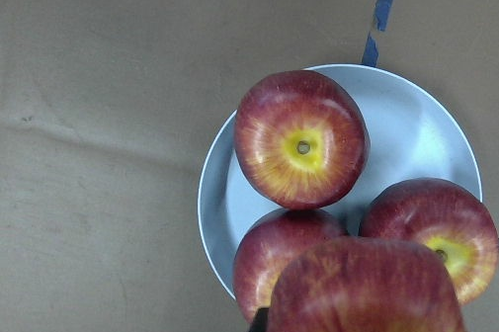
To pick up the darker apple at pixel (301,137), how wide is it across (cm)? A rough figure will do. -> 7 centimeters
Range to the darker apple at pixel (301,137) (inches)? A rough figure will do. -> 9 inches
